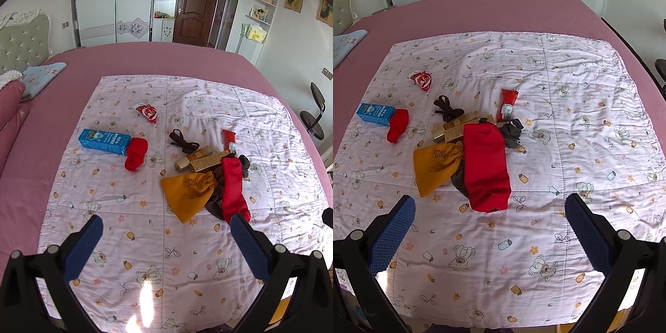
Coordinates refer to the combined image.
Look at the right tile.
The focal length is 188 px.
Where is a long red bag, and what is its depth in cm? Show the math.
Position in the image: (486, 165)
Opposite edges: (478, 122), (491, 212)
Apparent size = √((491 - 478)² + (212 - 122)²) = 91 px
Actual size ≈ 17.9 cm
Depth = focal length · actual size / apparent size = 188 · 17.9 / 91 = 37.0 cm
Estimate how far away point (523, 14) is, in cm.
85.9
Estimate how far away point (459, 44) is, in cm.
69.3
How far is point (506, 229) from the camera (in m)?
0.35
